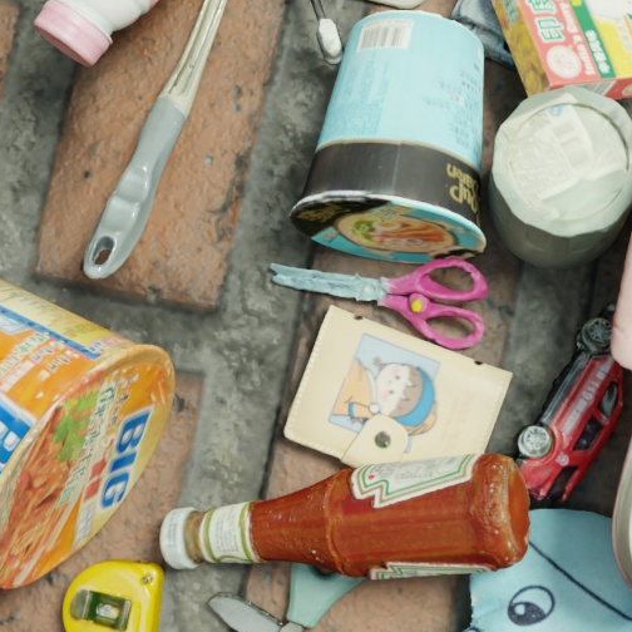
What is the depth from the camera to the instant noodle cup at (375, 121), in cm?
65.0
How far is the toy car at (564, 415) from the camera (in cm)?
64.3
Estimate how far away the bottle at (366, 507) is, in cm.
62.6
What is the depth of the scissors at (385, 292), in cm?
67.1
